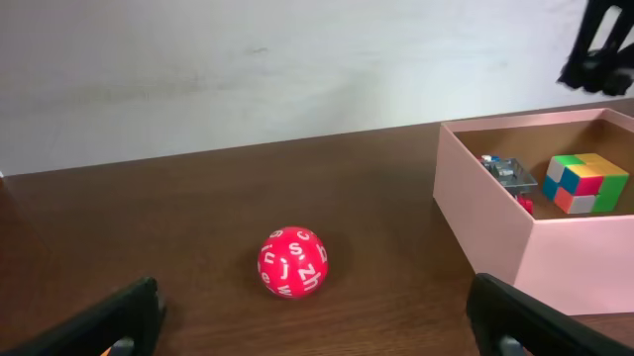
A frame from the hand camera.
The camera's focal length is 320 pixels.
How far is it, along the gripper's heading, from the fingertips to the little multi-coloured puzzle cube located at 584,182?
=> 23.5 centimetres.
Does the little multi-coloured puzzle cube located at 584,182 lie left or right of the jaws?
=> Right.
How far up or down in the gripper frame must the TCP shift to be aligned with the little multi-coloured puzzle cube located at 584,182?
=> Down 8.1 centimetres.
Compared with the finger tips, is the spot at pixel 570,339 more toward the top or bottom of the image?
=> Bottom.
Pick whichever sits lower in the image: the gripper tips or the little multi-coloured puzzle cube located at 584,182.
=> The gripper tips.
